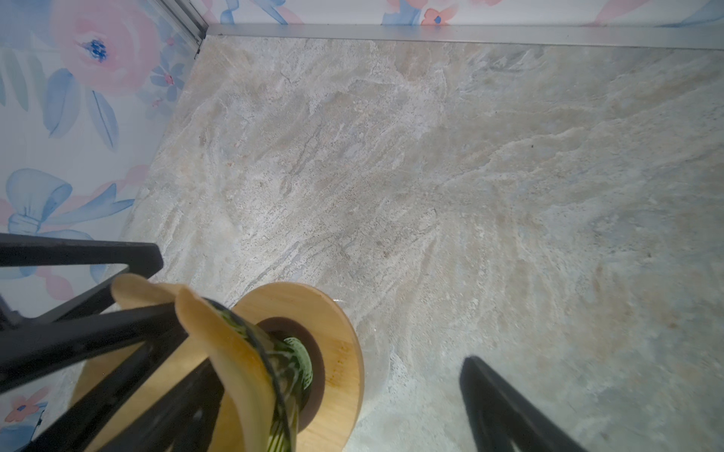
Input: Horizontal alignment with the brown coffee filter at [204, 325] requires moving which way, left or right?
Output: left
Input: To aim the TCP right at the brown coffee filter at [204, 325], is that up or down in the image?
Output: up
